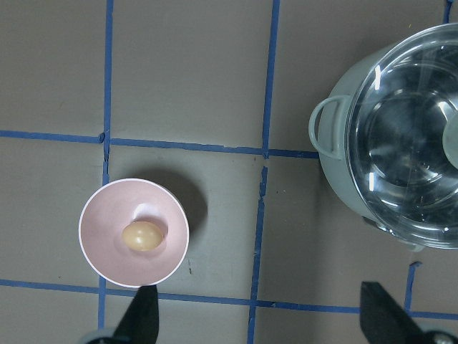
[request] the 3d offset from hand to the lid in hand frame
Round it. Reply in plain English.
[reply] That's 22 cm to the right, 6 cm up and 30 cm forward.
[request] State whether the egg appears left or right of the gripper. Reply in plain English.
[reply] Left, no doubt.
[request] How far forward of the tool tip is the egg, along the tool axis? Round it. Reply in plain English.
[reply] 31 cm forward.
